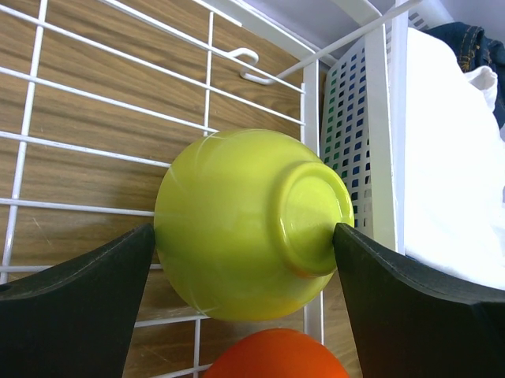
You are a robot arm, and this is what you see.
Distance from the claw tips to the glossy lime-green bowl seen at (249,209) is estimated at 0.031 m.
